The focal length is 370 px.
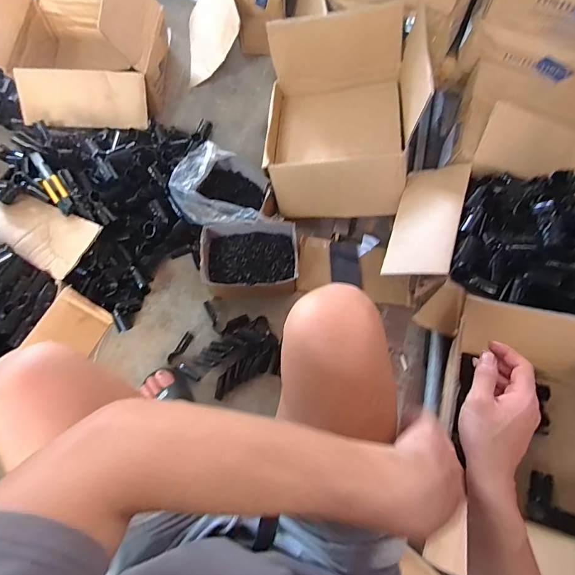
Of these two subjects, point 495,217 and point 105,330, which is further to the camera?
point 105,330

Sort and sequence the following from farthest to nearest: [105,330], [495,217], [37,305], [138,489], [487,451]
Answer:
[105,330], [37,305], [495,217], [487,451], [138,489]

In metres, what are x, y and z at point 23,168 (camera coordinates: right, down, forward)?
(-0.601, -0.272, 0.862)

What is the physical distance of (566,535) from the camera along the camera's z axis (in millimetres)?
641

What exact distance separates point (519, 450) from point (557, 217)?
41.4cm

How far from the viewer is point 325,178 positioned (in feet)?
2.817

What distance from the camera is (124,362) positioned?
857 millimetres

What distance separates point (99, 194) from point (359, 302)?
2.284 feet

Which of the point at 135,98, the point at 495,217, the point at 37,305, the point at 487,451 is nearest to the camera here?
the point at 487,451

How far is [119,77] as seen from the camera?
953mm

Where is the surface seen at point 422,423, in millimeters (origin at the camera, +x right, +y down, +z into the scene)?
(129, 130, 358)

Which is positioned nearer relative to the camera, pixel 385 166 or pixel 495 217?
pixel 495 217

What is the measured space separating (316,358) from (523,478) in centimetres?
62.6

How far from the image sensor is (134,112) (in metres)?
0.975

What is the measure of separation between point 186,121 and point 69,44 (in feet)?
1.492

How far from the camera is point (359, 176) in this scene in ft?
2.753

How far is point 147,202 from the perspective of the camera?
0.861 m

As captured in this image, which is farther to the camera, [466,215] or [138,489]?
[466,215]

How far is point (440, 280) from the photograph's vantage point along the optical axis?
689mm

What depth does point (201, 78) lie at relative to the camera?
3.595 feet

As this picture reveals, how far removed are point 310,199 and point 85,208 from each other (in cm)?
50.7

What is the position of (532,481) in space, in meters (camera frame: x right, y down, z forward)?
(0.466, 0.369, 0.709)

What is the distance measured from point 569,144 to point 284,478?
2.804ft
